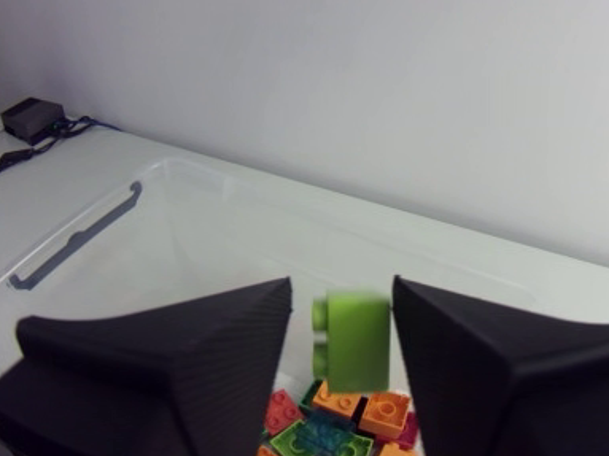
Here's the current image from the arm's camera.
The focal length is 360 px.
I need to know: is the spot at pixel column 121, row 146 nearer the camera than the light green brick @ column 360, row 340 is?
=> no
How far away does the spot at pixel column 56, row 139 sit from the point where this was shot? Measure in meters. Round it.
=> 0.67 m
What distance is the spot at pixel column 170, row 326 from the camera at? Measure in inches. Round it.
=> 3 in
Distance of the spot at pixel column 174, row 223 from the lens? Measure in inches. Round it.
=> 11 in
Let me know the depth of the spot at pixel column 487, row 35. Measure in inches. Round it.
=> 13 in
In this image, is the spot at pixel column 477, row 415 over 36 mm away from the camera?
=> yes
